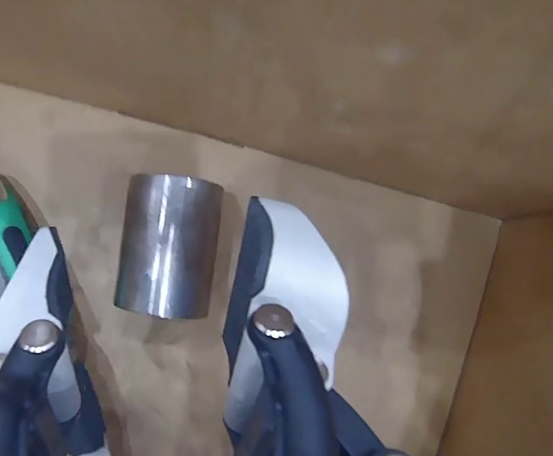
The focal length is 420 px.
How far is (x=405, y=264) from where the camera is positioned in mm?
214

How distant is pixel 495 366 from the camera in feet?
0.65

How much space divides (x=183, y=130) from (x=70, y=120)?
5.7 centimetres

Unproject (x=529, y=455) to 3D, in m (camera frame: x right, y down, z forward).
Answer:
(0.085, 0.078, 0.167)

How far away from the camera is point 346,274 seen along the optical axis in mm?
210

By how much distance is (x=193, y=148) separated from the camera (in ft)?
0.65

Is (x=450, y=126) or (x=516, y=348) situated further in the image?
(x=516, y=348)

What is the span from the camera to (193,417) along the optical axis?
195 millimetres

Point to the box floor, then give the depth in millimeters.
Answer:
(388,308), 212 millimeters

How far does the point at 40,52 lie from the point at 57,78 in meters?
0.02

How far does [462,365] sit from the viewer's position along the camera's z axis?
216mm

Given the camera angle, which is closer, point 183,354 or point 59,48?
point 59,48

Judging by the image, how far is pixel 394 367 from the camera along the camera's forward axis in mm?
211

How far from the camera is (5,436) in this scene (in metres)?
0.06

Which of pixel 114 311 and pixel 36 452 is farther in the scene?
pixel 114 311

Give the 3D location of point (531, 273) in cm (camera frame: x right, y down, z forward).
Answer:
(9.9, 1.9, 19.3)

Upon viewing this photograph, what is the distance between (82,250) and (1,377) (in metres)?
0.12

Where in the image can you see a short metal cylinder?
(168, 245)

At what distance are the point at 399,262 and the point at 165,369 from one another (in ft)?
0.39
